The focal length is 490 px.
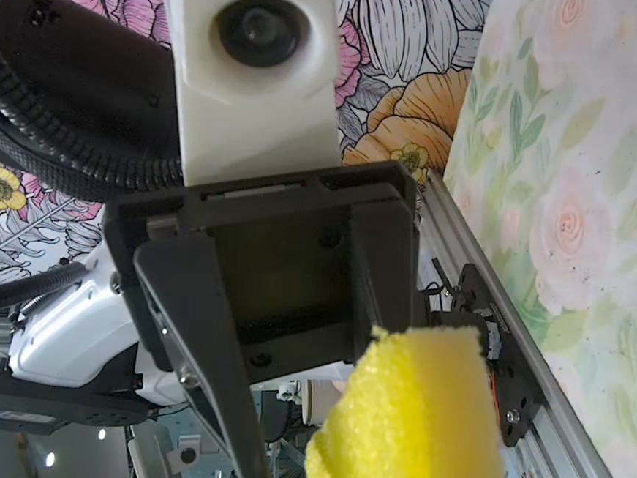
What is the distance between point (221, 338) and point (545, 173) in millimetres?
366

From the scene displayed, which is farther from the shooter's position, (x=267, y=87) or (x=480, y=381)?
(x=267, y=87)

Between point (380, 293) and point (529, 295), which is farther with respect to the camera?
point (529, 295)

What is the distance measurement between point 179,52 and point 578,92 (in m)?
0.353

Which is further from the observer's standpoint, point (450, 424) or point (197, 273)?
point (197, 273)

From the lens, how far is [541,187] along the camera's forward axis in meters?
0.417

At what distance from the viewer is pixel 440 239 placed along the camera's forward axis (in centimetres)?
63.9

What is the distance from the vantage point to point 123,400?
47.2 cm

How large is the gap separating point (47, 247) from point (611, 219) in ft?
2.167

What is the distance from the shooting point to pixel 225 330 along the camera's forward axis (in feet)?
0.453

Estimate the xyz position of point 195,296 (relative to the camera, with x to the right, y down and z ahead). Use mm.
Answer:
(-31, 15, 143)

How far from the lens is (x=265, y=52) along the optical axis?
13.1 cm

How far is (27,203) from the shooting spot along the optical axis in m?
0.679

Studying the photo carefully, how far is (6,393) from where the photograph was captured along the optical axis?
0.429m

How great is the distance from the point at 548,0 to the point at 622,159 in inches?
7.57

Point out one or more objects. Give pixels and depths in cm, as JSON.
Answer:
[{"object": "yellow sponge", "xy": [406, 473], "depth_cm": 7.8}]

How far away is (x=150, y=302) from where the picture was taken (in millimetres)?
148

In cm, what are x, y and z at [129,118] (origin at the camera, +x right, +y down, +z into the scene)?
(-6.7, -4.1, 21.3)
